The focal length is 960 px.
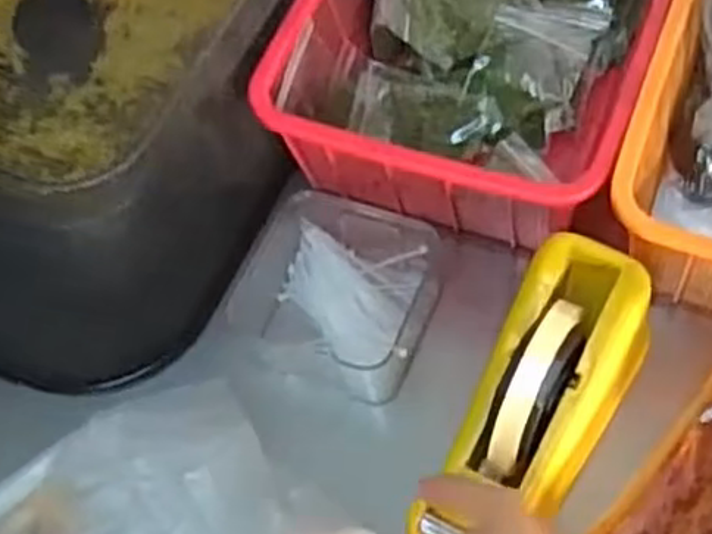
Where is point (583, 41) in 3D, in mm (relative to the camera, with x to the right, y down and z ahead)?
(167, -165, 679)

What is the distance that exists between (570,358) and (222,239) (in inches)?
10.01

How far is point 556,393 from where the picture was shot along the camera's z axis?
484 mm

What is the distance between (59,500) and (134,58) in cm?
31.2

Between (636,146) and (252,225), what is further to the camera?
(252,225)

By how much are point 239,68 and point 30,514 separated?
0.28 m

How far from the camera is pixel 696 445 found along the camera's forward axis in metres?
0.53

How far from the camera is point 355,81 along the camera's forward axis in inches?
26.45

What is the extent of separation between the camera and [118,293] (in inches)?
25.22

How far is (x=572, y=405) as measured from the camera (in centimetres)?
48.7

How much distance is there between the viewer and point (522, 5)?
68.0cm

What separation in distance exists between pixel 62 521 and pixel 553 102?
401 mm

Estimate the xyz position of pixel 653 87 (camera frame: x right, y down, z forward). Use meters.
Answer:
(0.180, -0.108, 0.555)

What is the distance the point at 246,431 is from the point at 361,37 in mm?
294

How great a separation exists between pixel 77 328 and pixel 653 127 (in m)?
0.39

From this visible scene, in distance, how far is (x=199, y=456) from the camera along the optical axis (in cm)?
53.8

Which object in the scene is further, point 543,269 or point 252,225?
point 252,225

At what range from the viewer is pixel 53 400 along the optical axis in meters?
0.71

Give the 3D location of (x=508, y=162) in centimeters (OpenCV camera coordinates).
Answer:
(10.5, -7.2, 64.7)

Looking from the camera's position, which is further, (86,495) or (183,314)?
(183,314)

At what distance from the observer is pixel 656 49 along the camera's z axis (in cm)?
56.7
